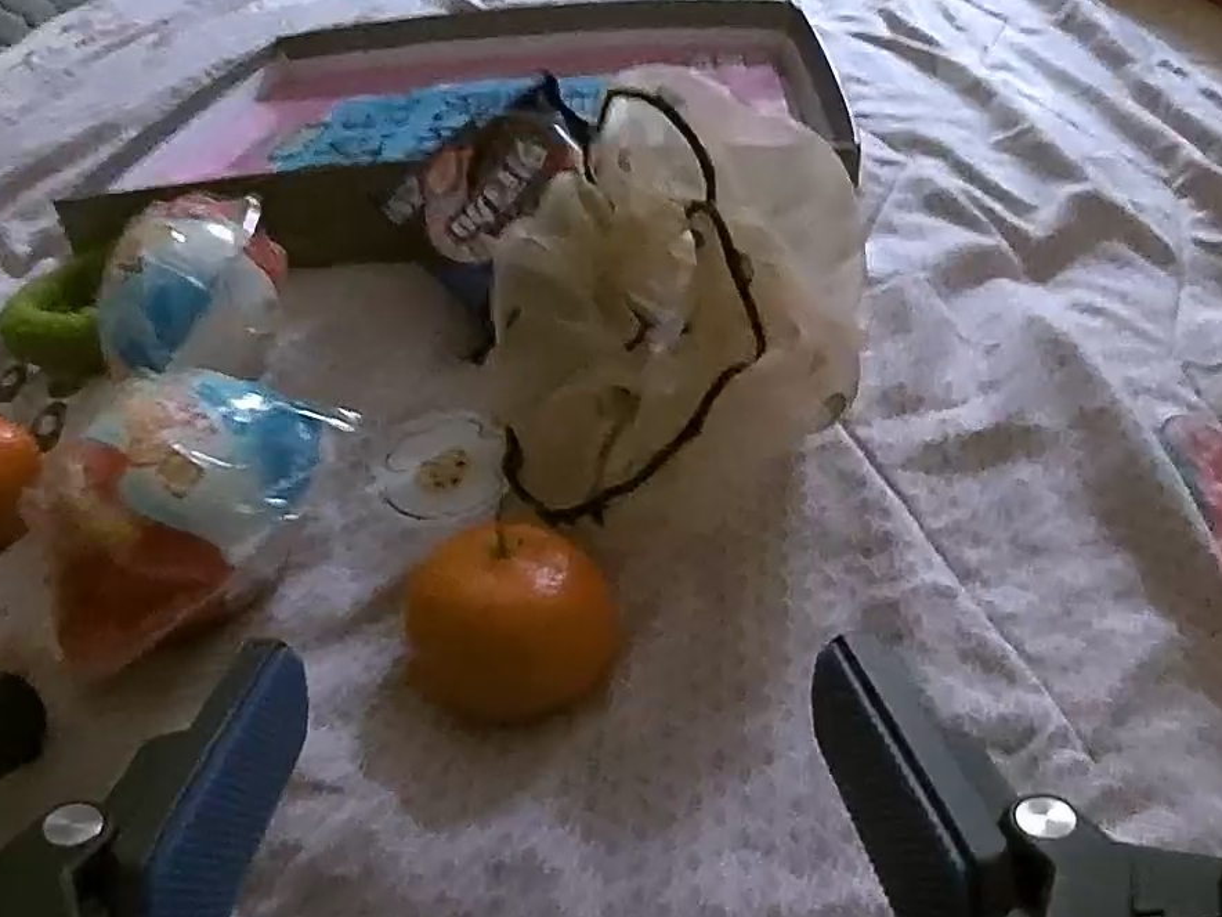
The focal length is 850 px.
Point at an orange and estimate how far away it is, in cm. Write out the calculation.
Pixel: (509, 609)
Edges: (405, 623), (618, 623)
Span in pixels = 618 - 405 = 213 px
Actual span ≈ 3.9 cm
Depth = focal length · actual span / span in pixels = 850 · 3.9 / 213 = 15.6 cm
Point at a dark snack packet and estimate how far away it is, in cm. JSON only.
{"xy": [494, 166], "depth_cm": 22.8}
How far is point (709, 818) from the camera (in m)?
0.130
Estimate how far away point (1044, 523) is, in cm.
16.4
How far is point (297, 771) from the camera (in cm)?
13.7
